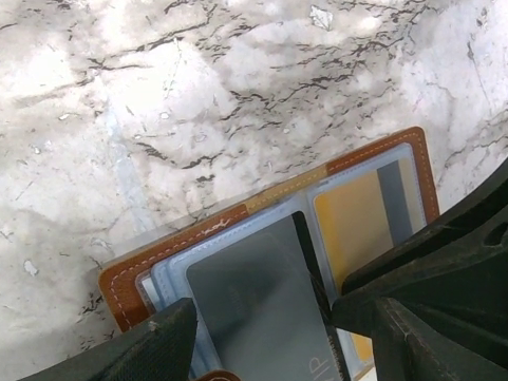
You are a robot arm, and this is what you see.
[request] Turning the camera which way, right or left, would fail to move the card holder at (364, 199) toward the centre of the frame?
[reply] Left
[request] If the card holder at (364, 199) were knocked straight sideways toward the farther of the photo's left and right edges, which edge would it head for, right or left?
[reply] Left
